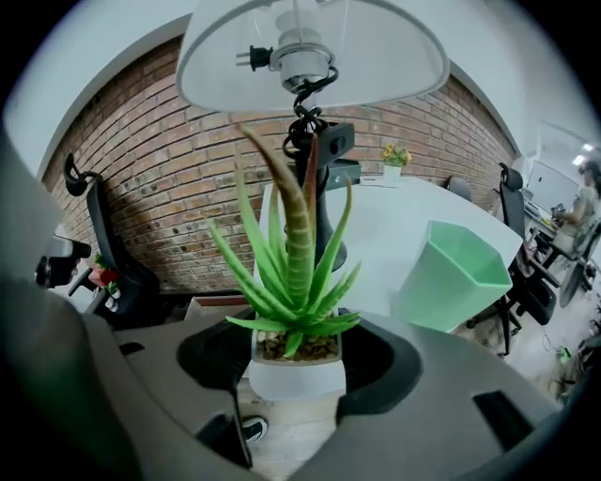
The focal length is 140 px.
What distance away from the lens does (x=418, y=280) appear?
95 millimetres

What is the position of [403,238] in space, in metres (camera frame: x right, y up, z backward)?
(0.189, 0.002, -0.222)

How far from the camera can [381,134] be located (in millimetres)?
501

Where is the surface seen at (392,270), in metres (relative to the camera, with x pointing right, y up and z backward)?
(0.129, -0.042, -0.171)

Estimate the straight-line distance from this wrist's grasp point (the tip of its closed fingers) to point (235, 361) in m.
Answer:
0.056

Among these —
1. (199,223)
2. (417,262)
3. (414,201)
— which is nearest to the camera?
(417,262)

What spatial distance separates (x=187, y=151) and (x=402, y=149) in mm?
830

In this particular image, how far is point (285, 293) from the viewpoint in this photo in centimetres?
7.2

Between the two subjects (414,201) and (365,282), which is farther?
(414,201)

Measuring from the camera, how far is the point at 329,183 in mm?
418

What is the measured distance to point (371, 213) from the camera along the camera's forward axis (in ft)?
0.983

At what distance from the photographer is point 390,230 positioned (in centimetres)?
24.2

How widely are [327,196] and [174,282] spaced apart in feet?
3.731

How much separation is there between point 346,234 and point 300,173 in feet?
0.477

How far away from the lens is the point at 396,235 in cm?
23.0

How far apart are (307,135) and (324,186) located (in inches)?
2.11

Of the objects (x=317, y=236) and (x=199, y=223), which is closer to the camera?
(x=317, y=236)

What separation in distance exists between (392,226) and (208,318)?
31.1 centimetres

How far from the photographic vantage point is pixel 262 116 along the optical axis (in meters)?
0.417

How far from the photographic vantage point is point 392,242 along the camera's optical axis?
0.215 meters

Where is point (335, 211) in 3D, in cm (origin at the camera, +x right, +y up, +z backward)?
(8.5, 6.3, -31.5)

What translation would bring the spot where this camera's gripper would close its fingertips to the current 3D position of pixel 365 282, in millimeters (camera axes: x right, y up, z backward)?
(90, 0, -55)

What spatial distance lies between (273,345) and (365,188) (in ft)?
1.650

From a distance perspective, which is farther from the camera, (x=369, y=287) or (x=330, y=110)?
(x=330, y=110)

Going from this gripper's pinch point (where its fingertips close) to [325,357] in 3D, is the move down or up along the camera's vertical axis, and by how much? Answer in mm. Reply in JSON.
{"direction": "down", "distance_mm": 17}

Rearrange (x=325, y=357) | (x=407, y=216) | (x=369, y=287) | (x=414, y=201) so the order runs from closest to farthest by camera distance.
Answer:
(x=325, y=357), (x=369, y=287), (x=407, y=216), (x=414, y=201)

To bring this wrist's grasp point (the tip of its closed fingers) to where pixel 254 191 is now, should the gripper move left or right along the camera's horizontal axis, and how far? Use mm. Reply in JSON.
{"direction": "left", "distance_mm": 177}
